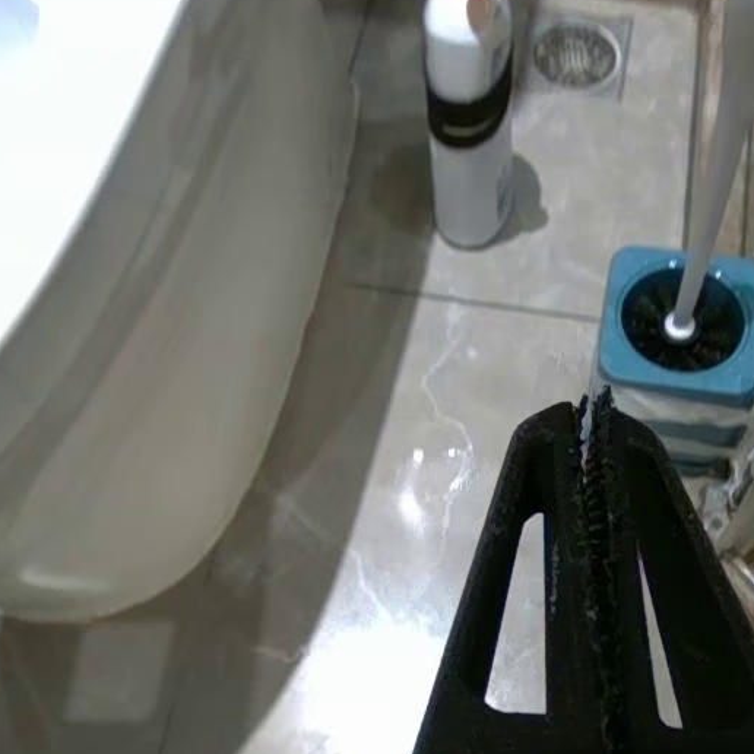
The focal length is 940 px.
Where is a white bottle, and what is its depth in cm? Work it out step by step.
Pixel: (468, 103)
Edges: (425, 103), (510, 100)
Size in the image = √((510 - 425)² + (103 - 100)²) = 85 px
True size ≈ 6.2 cm
Depth = focal length · true size / size in the image = 940 · 6.2 / 85 = 68.6 cm
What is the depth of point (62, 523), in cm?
54.5
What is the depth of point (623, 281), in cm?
60.5
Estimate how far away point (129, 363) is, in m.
0.494
